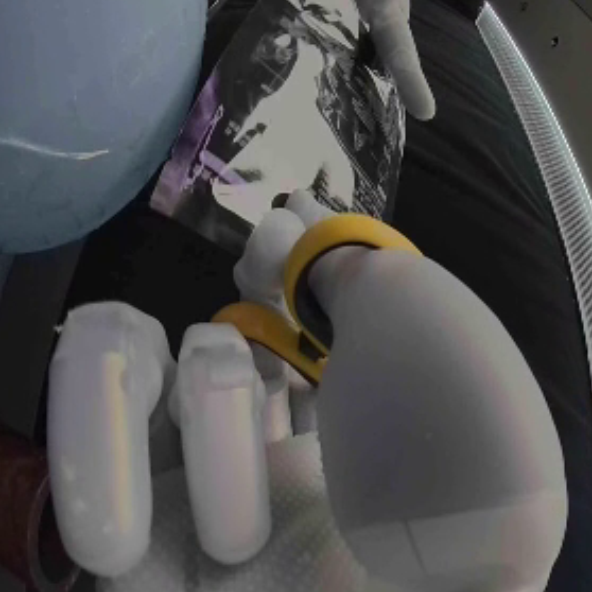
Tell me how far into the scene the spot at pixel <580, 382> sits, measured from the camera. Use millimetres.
773 millimeters
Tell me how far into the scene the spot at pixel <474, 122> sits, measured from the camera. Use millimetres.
1150 millimeters
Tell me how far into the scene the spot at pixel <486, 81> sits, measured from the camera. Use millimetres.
1379 millimeters
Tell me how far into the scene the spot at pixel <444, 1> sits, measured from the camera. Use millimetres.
1786 millimeters
